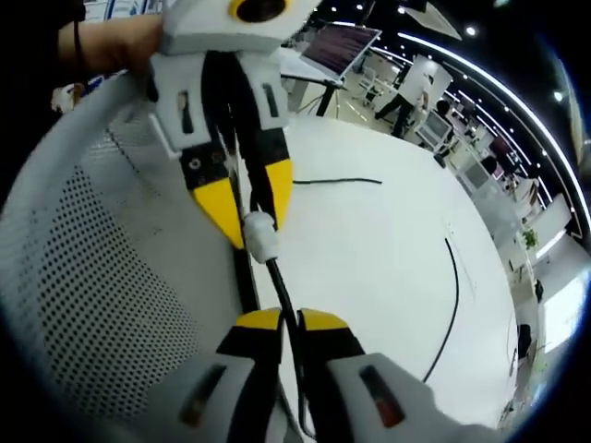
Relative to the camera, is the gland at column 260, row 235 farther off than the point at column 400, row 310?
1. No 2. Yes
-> 1. No
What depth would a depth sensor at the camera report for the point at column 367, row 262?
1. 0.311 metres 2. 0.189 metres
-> 1. 0.311 metres
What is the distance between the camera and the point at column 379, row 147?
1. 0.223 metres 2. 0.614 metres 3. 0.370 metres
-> 2. 0.614 metres
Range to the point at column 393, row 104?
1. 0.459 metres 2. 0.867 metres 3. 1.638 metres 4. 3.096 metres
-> 4. 3.096 metres
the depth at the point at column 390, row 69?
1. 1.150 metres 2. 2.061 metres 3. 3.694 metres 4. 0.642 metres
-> 3. 3.694 metres
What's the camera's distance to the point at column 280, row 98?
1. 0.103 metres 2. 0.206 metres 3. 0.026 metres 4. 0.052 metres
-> 1. 0.103 metres
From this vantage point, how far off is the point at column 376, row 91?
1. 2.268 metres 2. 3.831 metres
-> 2. 3.831 metres
